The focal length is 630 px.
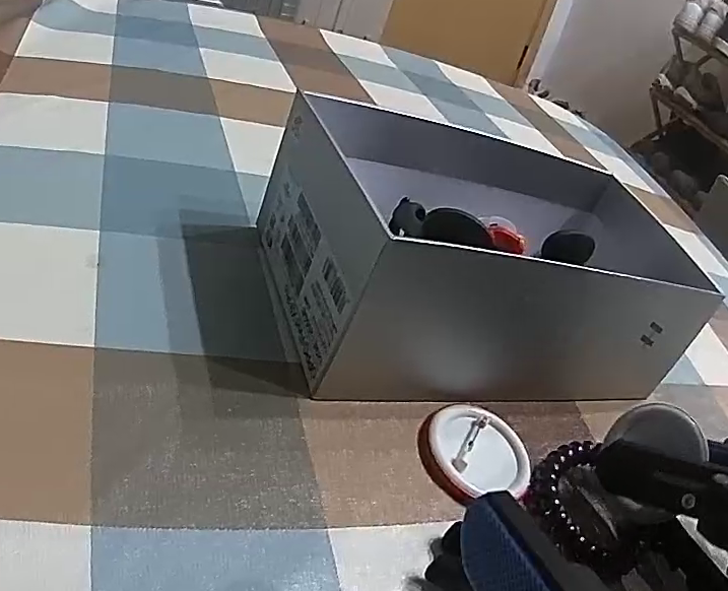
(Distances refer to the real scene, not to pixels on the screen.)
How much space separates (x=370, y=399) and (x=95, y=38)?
33.9 cm

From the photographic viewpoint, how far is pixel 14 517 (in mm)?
127

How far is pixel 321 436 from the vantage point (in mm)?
188

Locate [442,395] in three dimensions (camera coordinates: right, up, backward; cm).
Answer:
(2.8, -3.5, -22.0)

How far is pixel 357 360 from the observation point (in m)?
0.191

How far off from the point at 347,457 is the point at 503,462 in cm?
5.8

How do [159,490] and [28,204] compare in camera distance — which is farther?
[28,204]

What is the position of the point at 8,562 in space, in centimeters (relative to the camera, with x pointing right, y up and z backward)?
(-7.9, -6.3, -11.8)

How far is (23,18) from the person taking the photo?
37.1cm

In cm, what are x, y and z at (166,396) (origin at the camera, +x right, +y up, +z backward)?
(-5.8, -3.0, -17.6)

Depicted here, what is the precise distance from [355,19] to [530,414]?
64.87 inches

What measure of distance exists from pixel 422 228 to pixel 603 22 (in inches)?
94.97

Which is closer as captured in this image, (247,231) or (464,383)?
(464,383)

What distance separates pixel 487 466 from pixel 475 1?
7.953 ft

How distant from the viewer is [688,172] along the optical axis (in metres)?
1.637

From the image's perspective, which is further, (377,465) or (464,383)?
(464,383)

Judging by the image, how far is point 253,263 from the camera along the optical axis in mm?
243

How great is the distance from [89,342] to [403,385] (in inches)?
4.04

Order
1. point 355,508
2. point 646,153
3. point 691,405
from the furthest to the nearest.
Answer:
point 646,153 → point 691,405 → point 355,508

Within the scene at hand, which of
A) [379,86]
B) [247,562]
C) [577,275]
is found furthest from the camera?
[379,86]

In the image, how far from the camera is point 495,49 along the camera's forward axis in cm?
242.6

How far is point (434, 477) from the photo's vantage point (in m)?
0.193

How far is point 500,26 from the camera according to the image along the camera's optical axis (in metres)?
2.358
